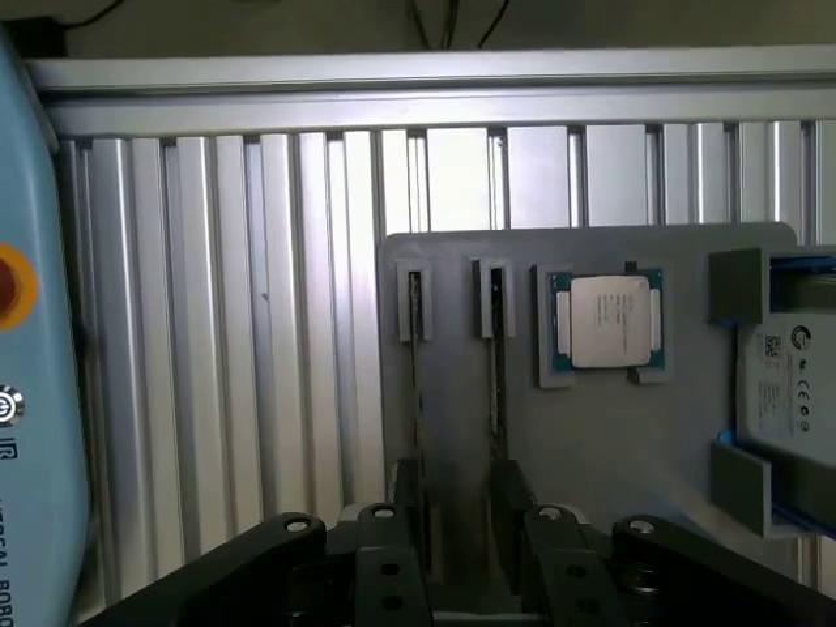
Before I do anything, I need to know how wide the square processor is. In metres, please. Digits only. 0.041
